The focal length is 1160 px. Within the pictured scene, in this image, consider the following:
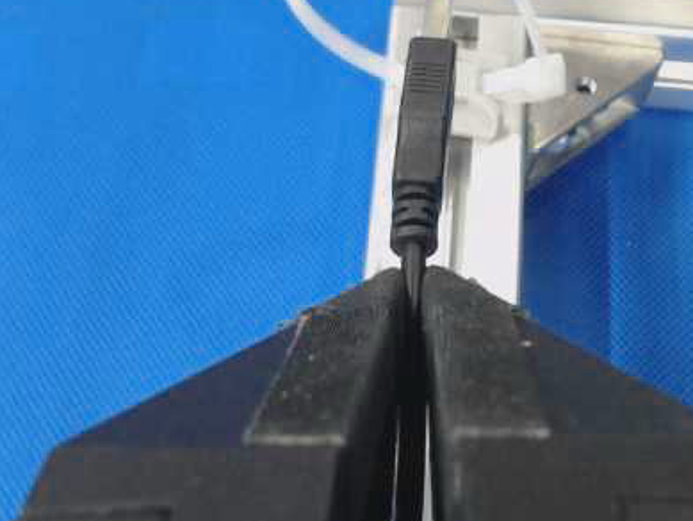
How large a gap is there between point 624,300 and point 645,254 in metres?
0.01

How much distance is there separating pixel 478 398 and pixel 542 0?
0.518ft

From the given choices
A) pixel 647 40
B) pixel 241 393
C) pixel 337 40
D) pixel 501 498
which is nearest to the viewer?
pixel 501 498

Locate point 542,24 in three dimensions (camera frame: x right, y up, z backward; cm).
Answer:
(4.0, 4.8, -23.4)

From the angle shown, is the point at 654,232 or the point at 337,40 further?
the point at 654,232

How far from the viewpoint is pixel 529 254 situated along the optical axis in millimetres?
240

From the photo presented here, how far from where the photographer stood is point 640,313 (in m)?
0.23

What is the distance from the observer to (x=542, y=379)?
10.1 centimetres

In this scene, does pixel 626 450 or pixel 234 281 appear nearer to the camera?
pixel 626 450

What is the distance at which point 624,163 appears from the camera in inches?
9.82

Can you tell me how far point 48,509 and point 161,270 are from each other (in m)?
0.17

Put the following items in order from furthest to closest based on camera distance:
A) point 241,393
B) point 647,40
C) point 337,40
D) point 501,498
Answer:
point 647,40 → point 337,40 → point 241,393 → point 501,498

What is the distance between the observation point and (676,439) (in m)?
0.08

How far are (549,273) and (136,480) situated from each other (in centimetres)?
16.9

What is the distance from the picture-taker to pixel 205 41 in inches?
10.51

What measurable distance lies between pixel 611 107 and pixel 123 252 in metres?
0.10

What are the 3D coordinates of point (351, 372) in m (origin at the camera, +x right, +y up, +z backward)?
(0.001, -0.010, -0.105)

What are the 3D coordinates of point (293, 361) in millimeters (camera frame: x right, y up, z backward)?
(-5, -9, -109)

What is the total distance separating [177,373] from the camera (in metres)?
0.23

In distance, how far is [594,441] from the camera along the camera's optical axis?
8.3 centimetres

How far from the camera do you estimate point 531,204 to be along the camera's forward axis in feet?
0.81

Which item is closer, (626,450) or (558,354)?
(626,450)
